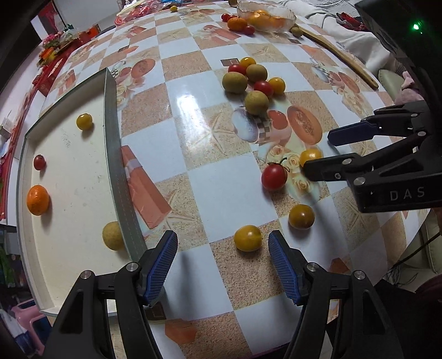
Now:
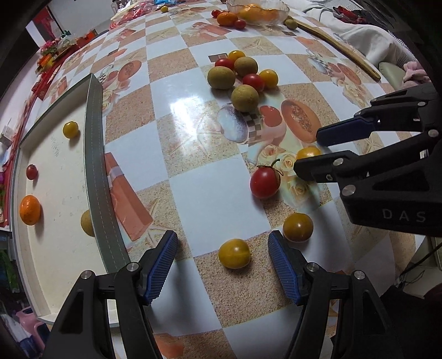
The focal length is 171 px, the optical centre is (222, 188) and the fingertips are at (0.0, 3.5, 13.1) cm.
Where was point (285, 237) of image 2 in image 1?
[290, 226]
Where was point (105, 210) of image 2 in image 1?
[125, 199]
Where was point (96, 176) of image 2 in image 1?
[116, 167]
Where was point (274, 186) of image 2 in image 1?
[282, 180]
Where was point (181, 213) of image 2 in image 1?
[198, 202]
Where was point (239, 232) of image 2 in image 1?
[251, 220]
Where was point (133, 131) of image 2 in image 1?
[150, 126]
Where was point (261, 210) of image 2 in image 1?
[270, 201]
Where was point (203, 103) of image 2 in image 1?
[218, 104]
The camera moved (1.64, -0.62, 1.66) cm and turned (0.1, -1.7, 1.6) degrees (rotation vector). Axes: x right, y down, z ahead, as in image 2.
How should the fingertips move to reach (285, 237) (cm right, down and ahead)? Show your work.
Same point in image 1: (290, 226)
Lens distortion: too large to triangulate
Depth by eye ≈ 12.0 cm
Right of the camera ≈ 4.8 cm
Down from the camera ≈ 3.7 cm
From the fingertips = (right, down, depth) − fingertips = (4.8, 3.7, 12.0) − (0.0, 3.5, 13.1) = (4.8, 0.2, -1.1) cm
Would the fingertips close on that exact spot? maybe
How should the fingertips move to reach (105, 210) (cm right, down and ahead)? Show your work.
Same point in image 1: (125, 199)
Lens distortion: too large to triangulate
Depth by eye ≈ 11.5 cm
Right of the camera ≈ -9.6 cm
Down from the camera ≈ 1.8 cm
From the fingertips = (right, down, depth) − fingertips = (-9.6, 1.8, 11.5) − (0.0, 3.5, 13.1) = (-9.6, -1.7, -1.6) cm
Would the fingertips close on that exact spot? no
